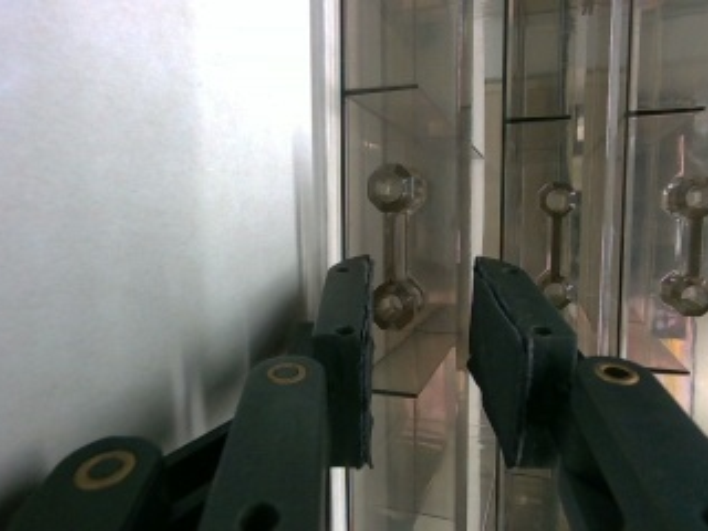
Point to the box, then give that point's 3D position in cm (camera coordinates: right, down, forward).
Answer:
[532, 167], at (5.1, -2.8, 13.4)

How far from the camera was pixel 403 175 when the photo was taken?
8.9 cm

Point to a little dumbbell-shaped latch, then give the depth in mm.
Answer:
[394, 244], 96 mm

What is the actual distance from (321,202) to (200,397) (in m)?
0.04

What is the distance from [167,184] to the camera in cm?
6.9

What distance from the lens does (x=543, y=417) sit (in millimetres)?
68

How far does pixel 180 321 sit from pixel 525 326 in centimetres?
5.0

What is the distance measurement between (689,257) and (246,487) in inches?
4.77

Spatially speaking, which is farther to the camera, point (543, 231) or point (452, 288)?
point (543, 231)

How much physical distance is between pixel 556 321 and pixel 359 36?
2.78 inches

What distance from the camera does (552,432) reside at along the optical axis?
6.8 cm

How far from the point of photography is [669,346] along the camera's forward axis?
12.7 cm

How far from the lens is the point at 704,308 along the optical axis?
11.4cm

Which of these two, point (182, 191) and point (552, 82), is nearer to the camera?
point (182, 191)

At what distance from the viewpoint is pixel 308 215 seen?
9.6 cm

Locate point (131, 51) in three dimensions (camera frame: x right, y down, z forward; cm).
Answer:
(-2.8, -2.7, 6.3)

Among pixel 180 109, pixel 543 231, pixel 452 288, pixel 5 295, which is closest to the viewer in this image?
pixel 5 295

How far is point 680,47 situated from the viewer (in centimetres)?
12.0

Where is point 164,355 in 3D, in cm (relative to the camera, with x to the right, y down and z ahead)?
(-2.6, 1.3, 6.9)
